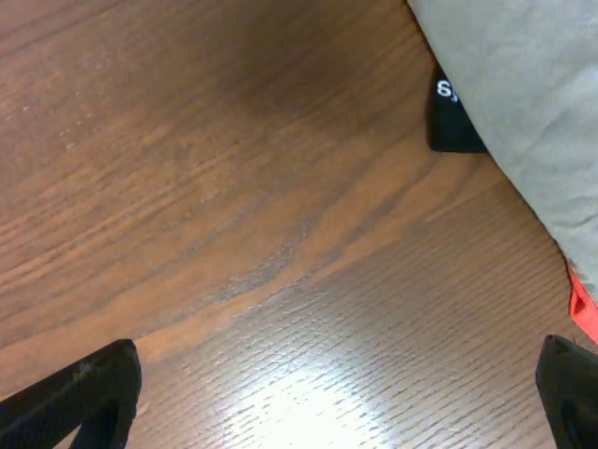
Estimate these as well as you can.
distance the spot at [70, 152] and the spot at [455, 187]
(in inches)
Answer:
It's about 9 inches.
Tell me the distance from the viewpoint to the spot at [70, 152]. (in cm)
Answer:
It's 24 centimeters away.
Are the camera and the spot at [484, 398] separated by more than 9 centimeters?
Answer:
Yes.
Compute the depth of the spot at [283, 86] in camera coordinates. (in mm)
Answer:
It's 230 millimeters away.
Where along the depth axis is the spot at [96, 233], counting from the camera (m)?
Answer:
Its depth is about 0.24 meters.
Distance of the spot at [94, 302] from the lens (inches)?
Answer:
9 inches from the camera.
